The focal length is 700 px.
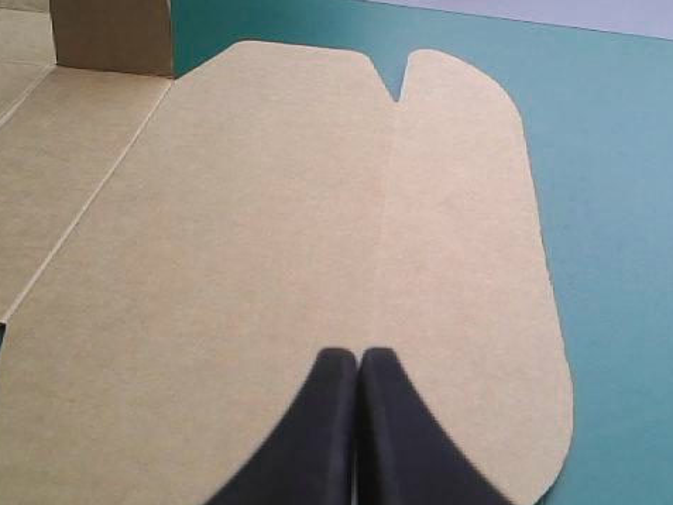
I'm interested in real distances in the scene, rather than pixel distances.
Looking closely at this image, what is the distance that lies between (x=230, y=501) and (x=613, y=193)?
17.78 inches

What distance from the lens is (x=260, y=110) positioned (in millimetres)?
520

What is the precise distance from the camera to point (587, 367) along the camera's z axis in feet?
1.168

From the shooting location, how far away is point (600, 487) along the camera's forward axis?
30.6 centimetres

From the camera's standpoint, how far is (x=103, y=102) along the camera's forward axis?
0.508 metres

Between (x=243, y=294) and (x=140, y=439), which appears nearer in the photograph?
(x=140, y=439)

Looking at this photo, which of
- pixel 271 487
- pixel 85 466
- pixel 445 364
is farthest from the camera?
pixel 445 364

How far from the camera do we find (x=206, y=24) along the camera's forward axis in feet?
2.071

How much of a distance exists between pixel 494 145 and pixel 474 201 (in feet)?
0.241

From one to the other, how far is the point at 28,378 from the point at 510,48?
50.5cm

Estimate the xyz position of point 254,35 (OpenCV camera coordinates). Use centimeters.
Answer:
(-7.4, -19.5, 62.1)

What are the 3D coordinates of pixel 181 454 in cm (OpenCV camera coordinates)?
(-6.5, 8.5, 30.0)

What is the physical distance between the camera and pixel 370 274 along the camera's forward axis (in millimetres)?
396

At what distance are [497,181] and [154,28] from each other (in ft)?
0.906

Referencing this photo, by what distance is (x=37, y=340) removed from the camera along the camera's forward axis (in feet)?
1.114

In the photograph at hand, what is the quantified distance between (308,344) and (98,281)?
0.118 metres

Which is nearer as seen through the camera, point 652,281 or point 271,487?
point 271,487

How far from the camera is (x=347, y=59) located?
0.597m

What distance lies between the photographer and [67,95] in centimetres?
51.1

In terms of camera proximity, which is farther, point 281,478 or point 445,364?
point 445,364

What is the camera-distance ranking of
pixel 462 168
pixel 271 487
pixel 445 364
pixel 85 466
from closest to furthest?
pixel 271 487 → pixel 85 466 → pixel 445 364 → pixel 462 168

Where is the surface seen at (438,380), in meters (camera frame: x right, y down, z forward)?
(0.049, 0.062, 0.342)

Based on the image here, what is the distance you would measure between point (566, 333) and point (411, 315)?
83mm
